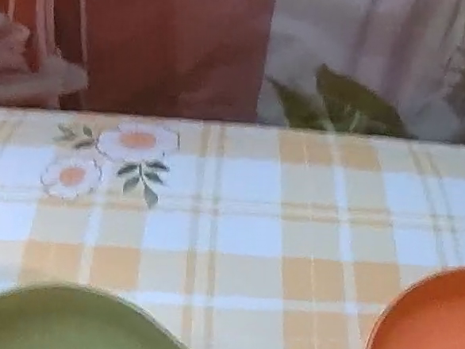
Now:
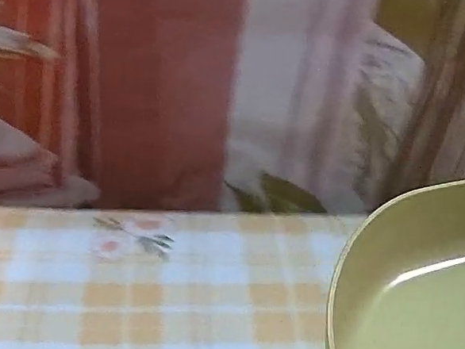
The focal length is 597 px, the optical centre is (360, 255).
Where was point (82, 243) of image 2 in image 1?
[29, 169]
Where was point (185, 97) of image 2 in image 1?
out of view
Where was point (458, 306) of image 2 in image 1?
out of view
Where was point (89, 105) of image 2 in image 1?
out of view
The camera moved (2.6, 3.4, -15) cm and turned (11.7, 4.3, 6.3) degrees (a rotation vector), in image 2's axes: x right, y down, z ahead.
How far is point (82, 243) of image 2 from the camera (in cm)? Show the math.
In image 1: (29, 169)
Lens distortion: too large to triangulate
Depth by eye ≈ 37.2 cm
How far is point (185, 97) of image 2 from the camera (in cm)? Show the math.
In image 1: out of view, so can't triangulate
Depth by eye ≈ 43.5 cm
